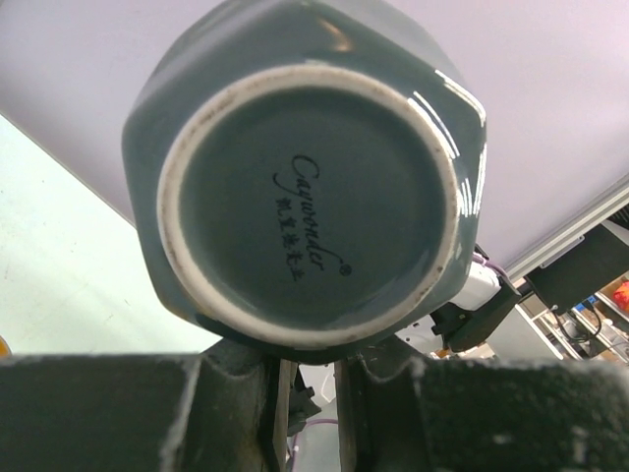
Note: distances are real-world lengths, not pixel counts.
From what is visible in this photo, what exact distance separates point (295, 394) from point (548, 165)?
2.077ft

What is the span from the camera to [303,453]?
654 millimetres

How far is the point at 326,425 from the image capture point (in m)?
0.75

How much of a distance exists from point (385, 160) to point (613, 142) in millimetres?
867

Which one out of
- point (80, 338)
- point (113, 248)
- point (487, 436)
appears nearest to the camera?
point (487, 436)

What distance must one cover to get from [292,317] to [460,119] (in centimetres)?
4.8

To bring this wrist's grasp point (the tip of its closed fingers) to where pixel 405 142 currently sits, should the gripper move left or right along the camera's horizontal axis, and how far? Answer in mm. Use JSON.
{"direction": "right", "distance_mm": 16}

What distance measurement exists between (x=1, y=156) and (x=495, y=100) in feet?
2.72

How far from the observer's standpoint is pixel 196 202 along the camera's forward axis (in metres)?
0.07

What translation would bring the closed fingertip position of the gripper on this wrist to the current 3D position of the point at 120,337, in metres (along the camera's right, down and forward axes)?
(-0.276, 0.121, 0.386)

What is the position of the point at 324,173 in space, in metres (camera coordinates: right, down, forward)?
(0.001, -0.011, 0.066)

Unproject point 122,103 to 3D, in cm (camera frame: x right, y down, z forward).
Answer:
(-36.3, -25.1, 70.7)

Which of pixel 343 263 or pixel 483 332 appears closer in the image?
pixel 343 263

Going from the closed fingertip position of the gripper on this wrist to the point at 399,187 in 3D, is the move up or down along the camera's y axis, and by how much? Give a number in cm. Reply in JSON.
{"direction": "up", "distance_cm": 2.7}

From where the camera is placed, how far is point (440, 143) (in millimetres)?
64

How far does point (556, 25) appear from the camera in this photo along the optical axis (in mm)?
645

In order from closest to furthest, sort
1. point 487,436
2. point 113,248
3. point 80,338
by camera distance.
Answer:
1. point 487,436
2. point 80,338
3. point 113,248

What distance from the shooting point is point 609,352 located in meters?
3.62

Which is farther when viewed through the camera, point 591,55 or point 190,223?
point 591,55

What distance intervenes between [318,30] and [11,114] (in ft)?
2.94

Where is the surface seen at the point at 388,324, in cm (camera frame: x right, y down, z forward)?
(1.3, 1.6, 7.2)

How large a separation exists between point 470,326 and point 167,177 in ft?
1.65

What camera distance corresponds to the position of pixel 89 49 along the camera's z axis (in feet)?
2.21

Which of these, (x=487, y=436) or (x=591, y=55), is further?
(x=591, y=55)

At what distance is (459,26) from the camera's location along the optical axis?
25.54 inches

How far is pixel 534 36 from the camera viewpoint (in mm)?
653

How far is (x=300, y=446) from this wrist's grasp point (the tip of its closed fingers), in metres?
0.61
